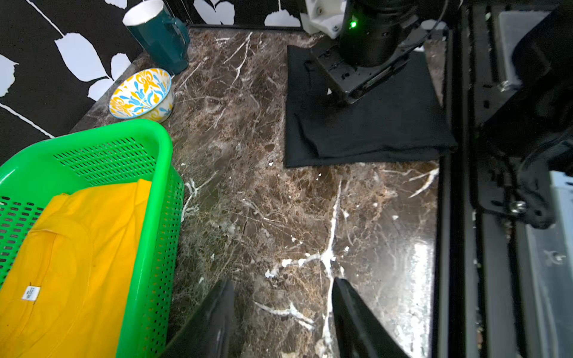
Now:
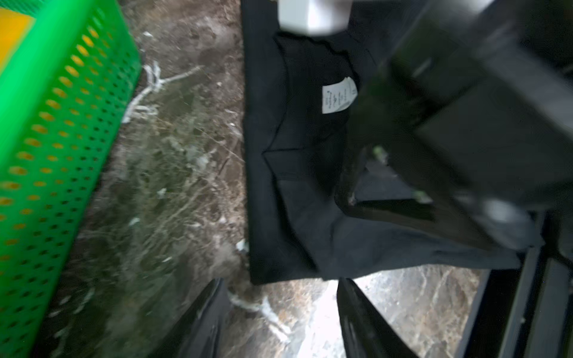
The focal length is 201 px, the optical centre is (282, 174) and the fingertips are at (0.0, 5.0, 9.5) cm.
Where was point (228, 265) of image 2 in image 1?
[263, 289]
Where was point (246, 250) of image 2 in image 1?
[271, 276]
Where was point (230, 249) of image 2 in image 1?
[262, 278]
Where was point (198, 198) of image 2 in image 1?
[234, 253]
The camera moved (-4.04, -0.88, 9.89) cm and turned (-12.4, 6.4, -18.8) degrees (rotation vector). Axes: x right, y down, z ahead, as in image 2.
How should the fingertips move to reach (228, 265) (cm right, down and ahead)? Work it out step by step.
Match in image 1: (263, 289)
Lens distortion: small, but non-square pixels can throw off triangulation
Depth by eye ~ 15.7 cm
Right of the camera ~ -4.2 cm
Down from the camera ~ 6.7 cm
Offset = (right, down, depth) - fingertips = (-4.2, 6.7, 15.7) - (0.0, 5.0, 9.5) = (-4.2, 1.7, 6.2) cm
If I closed now, would that point be between the fingertips? no
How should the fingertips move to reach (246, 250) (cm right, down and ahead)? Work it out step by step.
Match in image 1: (271, 276)
Lens distortion: small, but non-square pixels can throw off triangulation
Depth by eye ~ 16.1 cm
Right of the camera ~ -2.9 cm
Down from the camera ~ 5.7 cm
Offset = (right, down, depth) - fingertips = (-2.9, 5.7, 16.1) - (0.0, 5.0, 9.5) = (-2.9, 0.7, 6.6) cm
If I closed now, would that point be between the fingertips? no
